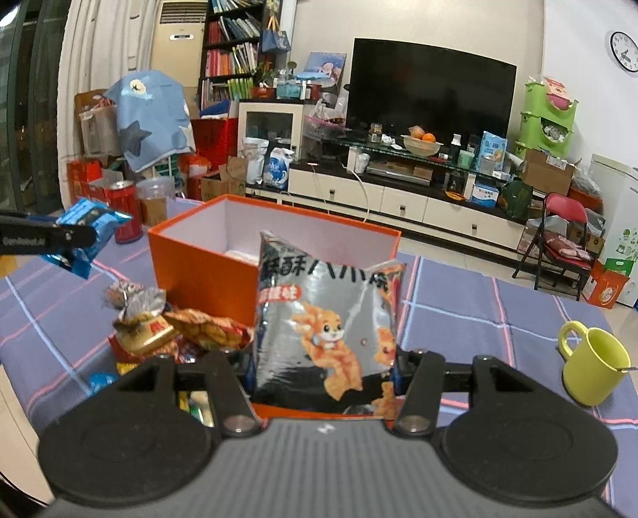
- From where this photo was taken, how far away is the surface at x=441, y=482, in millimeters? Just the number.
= 39
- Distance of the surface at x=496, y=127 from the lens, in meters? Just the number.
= 1.420
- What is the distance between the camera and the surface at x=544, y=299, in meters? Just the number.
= 0.474
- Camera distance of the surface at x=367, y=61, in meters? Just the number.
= 1.552
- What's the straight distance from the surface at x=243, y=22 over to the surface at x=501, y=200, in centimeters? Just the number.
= 221.8
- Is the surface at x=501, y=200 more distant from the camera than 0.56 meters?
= yes
